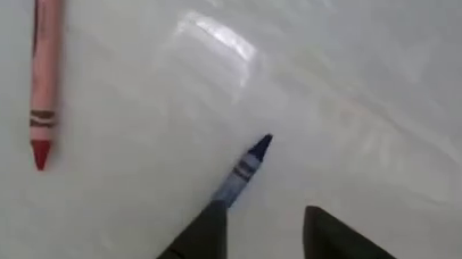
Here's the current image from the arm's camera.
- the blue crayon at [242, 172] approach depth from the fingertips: 0.048 metres
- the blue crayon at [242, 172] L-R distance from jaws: 0.006 metres left
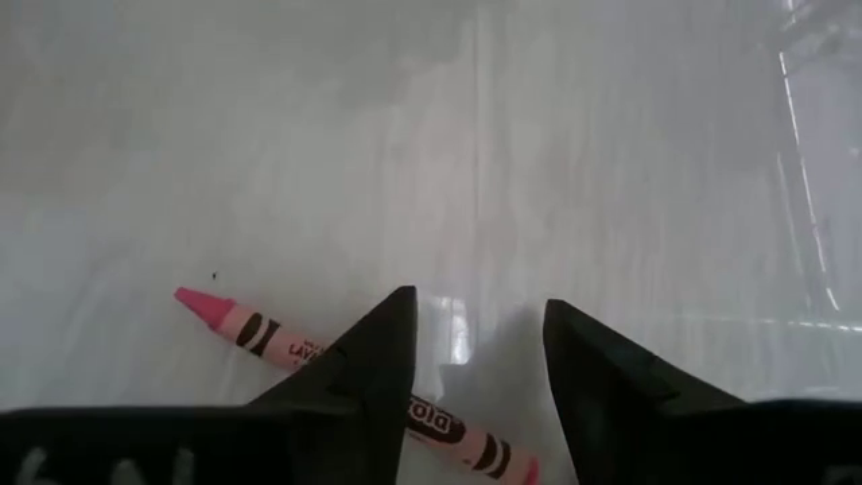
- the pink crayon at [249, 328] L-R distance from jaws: 0.053 metres left
